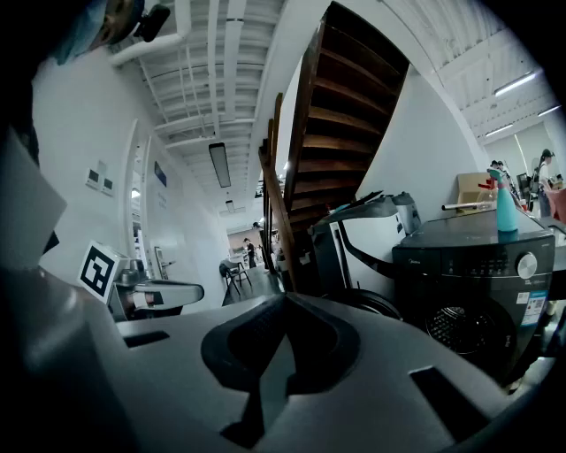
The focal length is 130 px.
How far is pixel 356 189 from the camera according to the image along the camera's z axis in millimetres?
1974

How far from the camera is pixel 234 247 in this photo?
4.14m

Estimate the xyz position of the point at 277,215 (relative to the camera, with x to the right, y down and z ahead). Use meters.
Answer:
(-0.113, -0.168, 1.765)

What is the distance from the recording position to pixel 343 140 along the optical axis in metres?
1.33

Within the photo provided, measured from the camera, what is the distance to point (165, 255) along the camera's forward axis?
3.178ft

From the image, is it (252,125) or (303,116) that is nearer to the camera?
(303,116)

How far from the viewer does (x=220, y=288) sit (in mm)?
2361

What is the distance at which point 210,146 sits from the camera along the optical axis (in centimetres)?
134.9

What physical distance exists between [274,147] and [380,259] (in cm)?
154.0

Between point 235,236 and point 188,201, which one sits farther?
point 235,236

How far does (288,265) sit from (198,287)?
1.66 meters

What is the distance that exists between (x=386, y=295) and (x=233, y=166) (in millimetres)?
2890

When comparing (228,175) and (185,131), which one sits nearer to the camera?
(185,131)

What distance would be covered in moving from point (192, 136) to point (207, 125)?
0.29 meters

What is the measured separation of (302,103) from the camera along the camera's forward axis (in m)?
0.86

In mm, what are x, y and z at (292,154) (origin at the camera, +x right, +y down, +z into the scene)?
(67, -748, 1253)

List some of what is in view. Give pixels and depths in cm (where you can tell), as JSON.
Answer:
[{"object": "wooden staircase", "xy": [341, 124], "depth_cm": 108.9}, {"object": "door", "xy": [364, 305]}]

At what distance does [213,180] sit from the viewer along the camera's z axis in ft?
8.69
